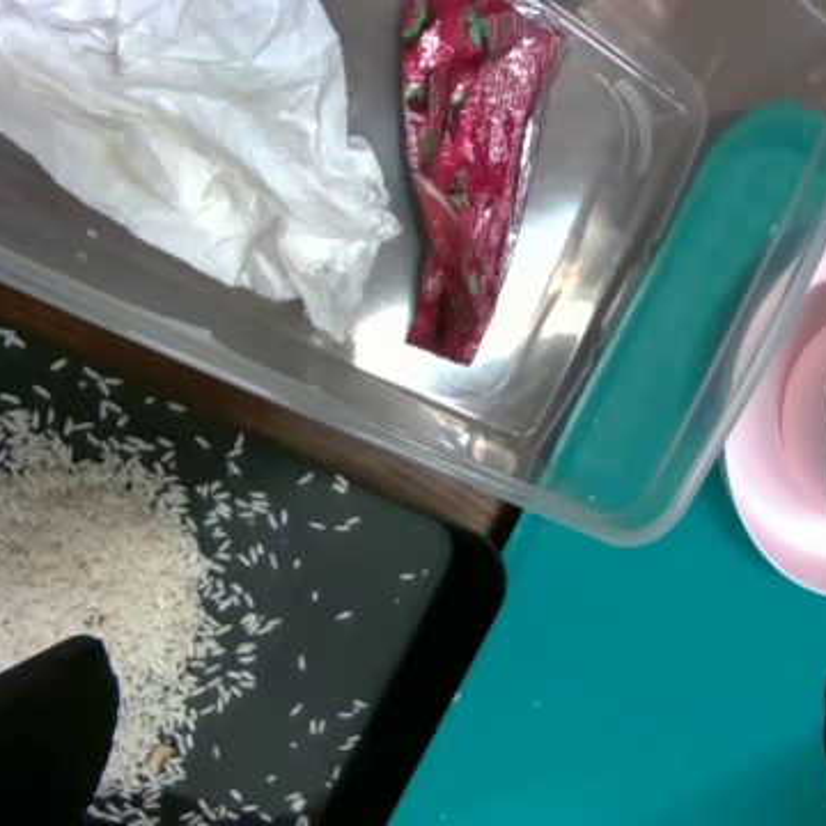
### In which direction and by how much should the end effector translate sideways to align with the white tissue at (168, 99)?
1: 0.097 m to the right 2: 0.097 m to the left
2

### What's the distance from the claw tips to the red wrapper at (480, 53)?
1: 0.371 m 2: 0.225 m
2

### In the wrist cam view, is the white tissue at (168, 99) up or down from where the gripper points, and by how much?
1: 0.059 m down 2: 0.059 m up
2

### Is the black tray at (398, 664) right of the gripper or left of it?
1: left 2: right
1

